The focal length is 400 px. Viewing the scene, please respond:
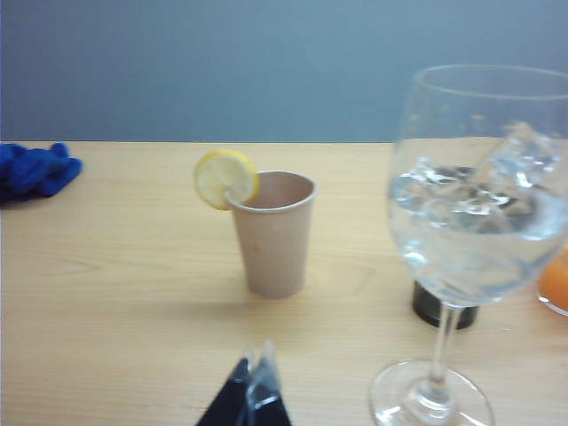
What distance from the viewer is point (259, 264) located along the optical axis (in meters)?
0.33

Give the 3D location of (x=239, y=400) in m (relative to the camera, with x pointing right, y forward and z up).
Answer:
(-0.011, 0.081, -0.037)

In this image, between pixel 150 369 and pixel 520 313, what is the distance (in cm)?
28.9

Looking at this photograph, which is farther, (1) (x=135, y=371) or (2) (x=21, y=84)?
(2) (x=21, y=84)

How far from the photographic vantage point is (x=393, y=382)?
0.879 feet

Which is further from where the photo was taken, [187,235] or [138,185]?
[138,185]

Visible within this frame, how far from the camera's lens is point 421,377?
0.889ft

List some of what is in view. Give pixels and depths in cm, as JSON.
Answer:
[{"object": "lemon slice", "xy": [225, 177], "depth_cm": 32.4}, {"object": "goblet", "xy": [474, 231], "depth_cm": 15.2}, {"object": "tan paper cup", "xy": [274, 232], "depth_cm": 30.6}, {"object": "crumpled blue cloth", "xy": [35, 169], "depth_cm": 51.0}]

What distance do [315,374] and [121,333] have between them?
15.5 cm

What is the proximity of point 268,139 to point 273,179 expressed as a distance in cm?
38.4

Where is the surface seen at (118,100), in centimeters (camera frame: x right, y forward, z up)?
(-30.2, 70.5, 19.8)

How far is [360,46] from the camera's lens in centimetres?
63.4

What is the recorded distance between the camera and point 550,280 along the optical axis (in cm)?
32.4

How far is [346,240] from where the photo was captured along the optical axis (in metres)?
0.43

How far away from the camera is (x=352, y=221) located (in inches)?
18.22

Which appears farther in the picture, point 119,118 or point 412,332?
point 119,118

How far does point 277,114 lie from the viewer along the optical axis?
0.70 m

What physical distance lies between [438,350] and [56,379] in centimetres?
25.3
